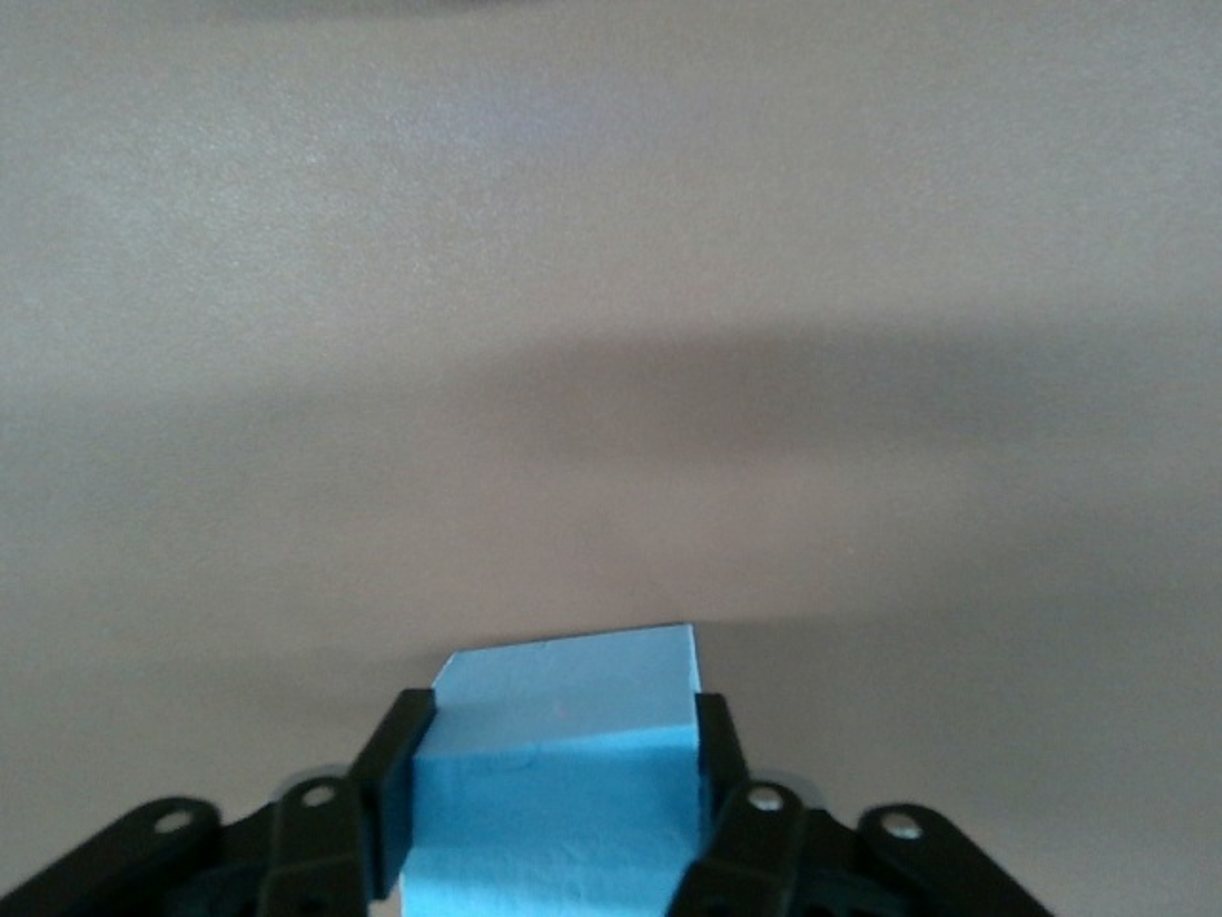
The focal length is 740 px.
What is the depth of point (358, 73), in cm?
15.5
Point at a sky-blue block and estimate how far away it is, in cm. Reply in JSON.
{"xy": [558, 768], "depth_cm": 13.2}
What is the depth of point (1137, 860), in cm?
19.7
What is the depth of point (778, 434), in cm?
17.2
